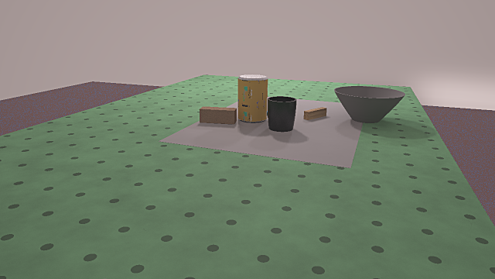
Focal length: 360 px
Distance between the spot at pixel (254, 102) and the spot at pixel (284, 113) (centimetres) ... 9.9
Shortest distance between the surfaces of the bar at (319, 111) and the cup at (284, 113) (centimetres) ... 7.9
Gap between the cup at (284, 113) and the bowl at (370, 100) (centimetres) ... 12.6
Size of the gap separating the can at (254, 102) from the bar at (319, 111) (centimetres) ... 9.7
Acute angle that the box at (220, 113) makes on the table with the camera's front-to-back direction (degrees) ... 81
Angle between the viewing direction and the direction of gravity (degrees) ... 72
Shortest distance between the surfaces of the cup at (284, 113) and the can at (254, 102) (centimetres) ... 3.2
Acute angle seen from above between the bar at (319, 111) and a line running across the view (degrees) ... 40
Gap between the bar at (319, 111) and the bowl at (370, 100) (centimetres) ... 4.1
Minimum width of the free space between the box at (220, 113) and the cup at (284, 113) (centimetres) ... 8.2
